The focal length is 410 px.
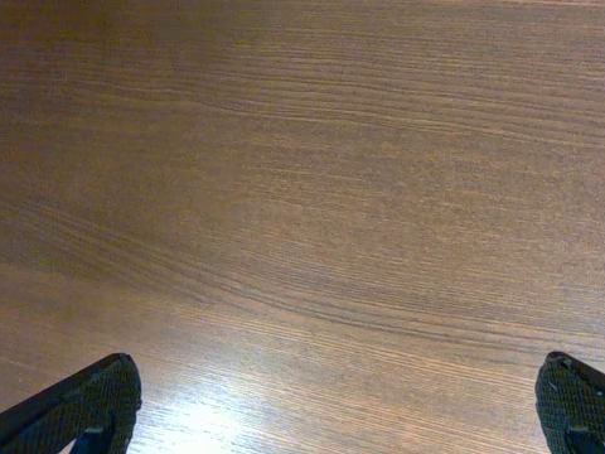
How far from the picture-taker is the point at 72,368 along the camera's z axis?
42.0 cm

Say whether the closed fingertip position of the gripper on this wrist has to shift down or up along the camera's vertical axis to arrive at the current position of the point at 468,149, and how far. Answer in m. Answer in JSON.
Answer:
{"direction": "up", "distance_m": 0.094}

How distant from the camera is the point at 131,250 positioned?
40.1cm

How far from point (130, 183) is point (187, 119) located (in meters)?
0.083

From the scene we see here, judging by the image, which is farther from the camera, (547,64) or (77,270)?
(77,270)

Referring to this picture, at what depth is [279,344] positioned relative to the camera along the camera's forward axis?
35.2 cm

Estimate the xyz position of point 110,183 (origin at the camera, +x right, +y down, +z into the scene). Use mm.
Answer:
(-182, -42, 410)

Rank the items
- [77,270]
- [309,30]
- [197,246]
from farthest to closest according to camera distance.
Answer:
[77,270]
[197,246]
[309,30]

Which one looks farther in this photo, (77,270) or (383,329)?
(77,270)

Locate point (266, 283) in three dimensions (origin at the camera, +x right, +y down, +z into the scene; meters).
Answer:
(-0.030, 0.048, 0.357)

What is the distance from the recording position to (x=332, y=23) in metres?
0.343

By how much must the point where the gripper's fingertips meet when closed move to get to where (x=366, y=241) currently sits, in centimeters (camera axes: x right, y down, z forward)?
(4.4, -2.2, 23.6)

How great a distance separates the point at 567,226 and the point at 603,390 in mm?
259

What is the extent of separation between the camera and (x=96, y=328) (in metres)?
0.411

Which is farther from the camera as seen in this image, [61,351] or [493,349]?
[61,351]

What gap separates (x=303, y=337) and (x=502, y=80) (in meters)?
0.260

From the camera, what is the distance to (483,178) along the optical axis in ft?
0.992

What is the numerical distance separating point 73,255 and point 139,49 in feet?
0.683

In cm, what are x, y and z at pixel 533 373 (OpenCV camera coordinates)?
(17.3, 11.0, 28.8)

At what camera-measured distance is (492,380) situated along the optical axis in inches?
11.71

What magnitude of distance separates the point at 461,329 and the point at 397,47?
0.231 meters

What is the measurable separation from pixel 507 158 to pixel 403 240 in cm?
10.0

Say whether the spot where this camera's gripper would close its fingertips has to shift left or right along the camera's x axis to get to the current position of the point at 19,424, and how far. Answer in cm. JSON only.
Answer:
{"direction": "left", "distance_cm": 5.2}

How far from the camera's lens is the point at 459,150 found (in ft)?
1.013

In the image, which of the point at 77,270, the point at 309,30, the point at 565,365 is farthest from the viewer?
the point at 77,270

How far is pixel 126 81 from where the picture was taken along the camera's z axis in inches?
16.01

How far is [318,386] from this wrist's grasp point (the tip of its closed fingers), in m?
0.265
